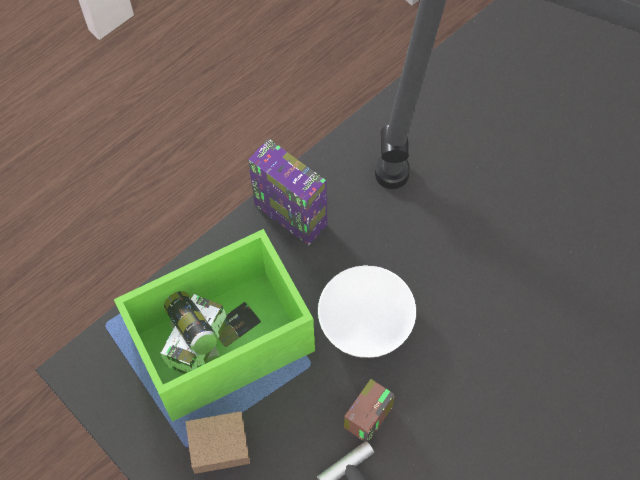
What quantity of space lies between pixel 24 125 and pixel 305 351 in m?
1.562

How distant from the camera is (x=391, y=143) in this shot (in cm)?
221.2

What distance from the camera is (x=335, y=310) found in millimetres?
2224

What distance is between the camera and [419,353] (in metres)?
2.198

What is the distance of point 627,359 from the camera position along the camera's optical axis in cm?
218.7

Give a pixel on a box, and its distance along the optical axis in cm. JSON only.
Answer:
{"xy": [217, 442], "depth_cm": 208.1}

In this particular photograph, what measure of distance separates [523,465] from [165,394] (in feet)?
2.177

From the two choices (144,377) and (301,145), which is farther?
(301,145)

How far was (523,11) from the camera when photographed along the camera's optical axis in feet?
8.303

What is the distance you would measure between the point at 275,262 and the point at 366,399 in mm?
297

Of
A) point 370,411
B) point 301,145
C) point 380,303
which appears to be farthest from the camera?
point 301,145

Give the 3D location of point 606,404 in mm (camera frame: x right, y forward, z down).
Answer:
(535, 2150, 307)

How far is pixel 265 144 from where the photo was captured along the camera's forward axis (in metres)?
2.178

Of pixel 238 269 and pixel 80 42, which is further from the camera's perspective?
pixel 80 42

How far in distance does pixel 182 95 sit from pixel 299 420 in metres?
1.524

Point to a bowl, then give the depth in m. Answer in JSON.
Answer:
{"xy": [367, 311], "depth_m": 2.232}

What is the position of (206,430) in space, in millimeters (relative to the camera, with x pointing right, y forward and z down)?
(-206, 2091, 346)

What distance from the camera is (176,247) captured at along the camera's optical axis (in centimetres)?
320.2

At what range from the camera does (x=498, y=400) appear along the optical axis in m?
2.157
